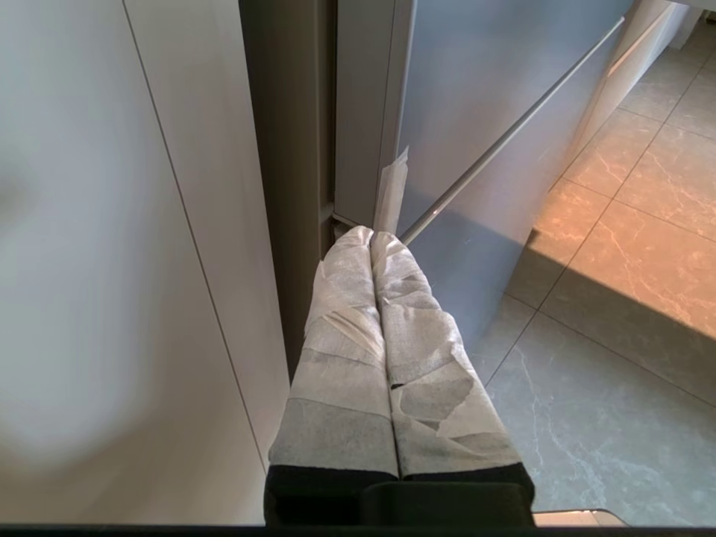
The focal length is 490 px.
| more distant of the spot at pixel <667, 265> / the loose tape strip at pixel <392, 189> | The spot at pixel <667, 265>. |
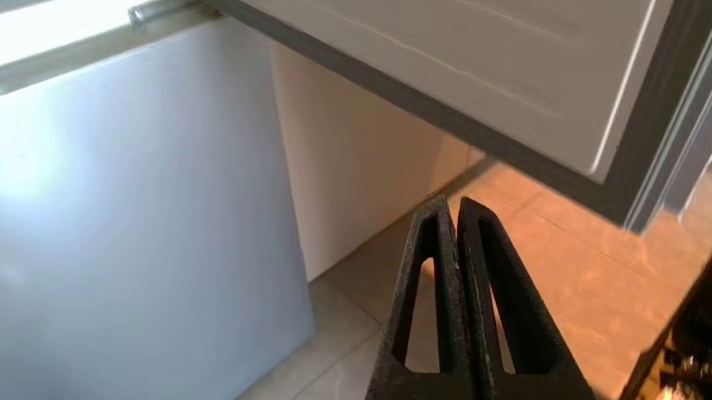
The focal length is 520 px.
| more distant of the spot at pixel <185, 196> / the spot at pixel <573, 290> | The spot at pixel <573, 290>. |
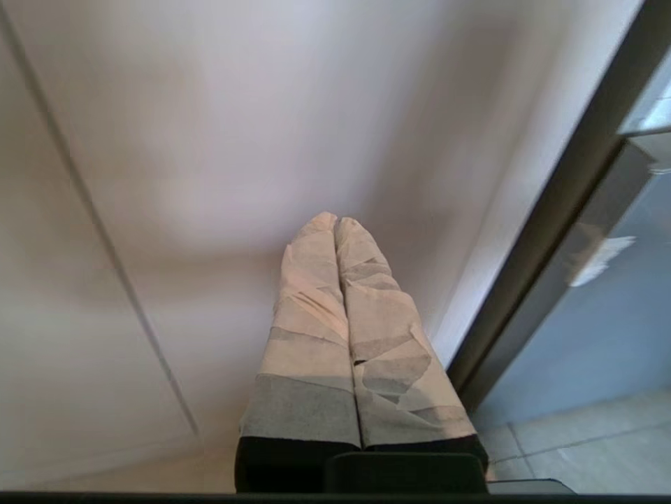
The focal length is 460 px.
| more distant of the spot at pixel <534, 276> / the pale cabinet door at pixel <196, 139> | The spot at pixel <534, 276>. |
